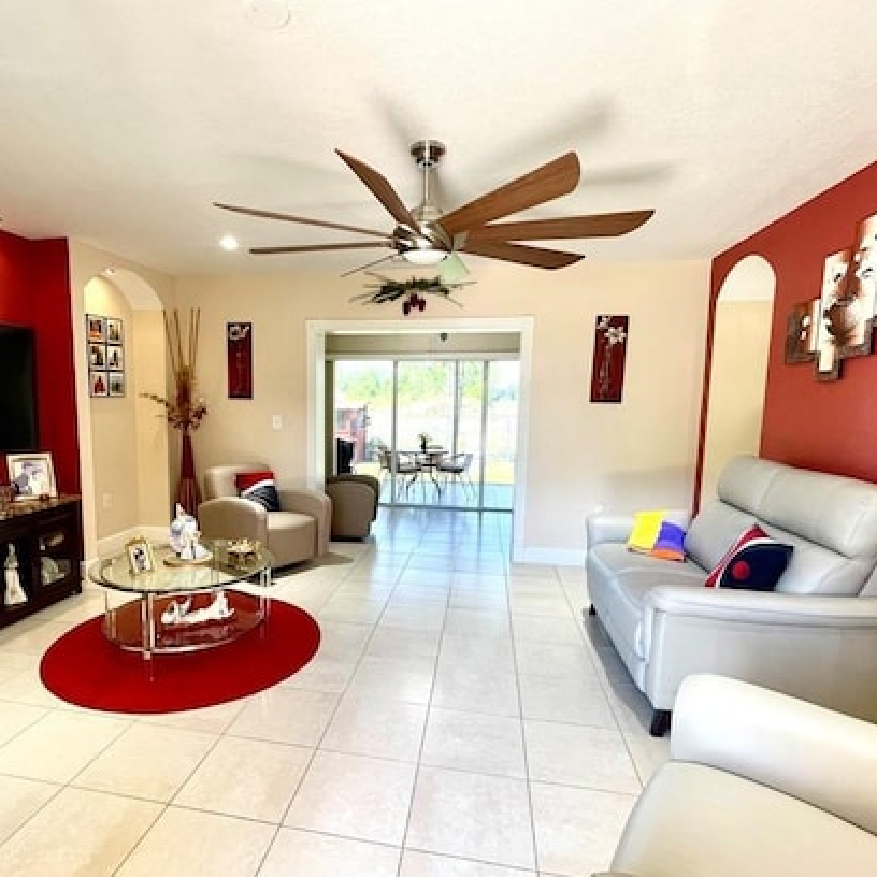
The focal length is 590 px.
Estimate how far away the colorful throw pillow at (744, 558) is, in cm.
251.4
